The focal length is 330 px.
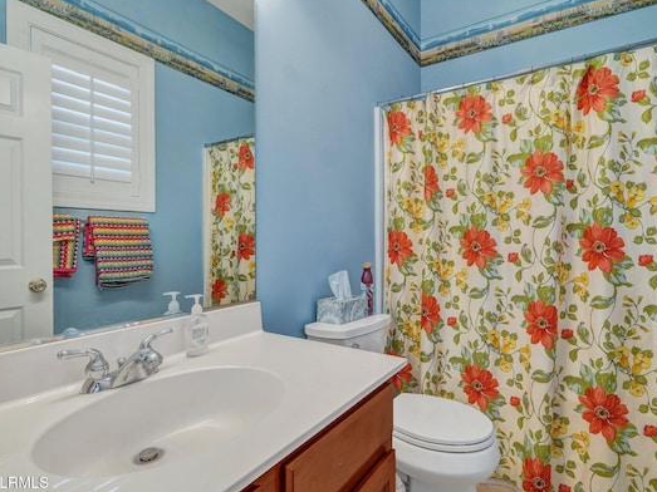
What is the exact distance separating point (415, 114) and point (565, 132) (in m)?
0.69

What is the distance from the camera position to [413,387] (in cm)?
176

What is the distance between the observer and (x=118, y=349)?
0.83m

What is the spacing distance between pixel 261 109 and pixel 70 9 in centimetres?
53

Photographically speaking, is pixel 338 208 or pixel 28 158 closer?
pixel 28 158

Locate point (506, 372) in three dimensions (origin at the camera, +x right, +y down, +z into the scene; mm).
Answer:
(807, 567, 1463)

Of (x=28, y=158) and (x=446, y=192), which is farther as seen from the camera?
(x=446, y=192)

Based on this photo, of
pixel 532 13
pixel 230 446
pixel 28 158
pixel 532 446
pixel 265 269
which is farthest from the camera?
pixel 532 13

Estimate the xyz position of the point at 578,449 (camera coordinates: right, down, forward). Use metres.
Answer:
(1.04, 0.85, 1.34)

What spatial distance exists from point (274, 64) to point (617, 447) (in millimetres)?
1970

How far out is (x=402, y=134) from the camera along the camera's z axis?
1740 mm

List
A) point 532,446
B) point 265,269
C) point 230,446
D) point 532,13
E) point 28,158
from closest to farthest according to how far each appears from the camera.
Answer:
point 230,446
point 28,158
point 265,269
point 532,446
point 532,13

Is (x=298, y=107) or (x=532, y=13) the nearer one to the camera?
(x=298, y=107)

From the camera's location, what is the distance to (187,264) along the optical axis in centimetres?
98

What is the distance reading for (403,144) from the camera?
68.5 inches

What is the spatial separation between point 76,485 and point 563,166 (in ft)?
5.54

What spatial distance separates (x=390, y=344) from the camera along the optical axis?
5.98ft

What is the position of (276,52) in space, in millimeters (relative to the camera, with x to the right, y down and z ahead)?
(-184, -709, 1219)

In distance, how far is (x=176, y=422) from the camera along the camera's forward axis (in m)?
0.80

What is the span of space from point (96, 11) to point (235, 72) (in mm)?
389

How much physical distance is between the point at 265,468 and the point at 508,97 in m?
1.62

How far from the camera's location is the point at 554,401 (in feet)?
4.55

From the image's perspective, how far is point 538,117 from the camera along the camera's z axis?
4.48 ft
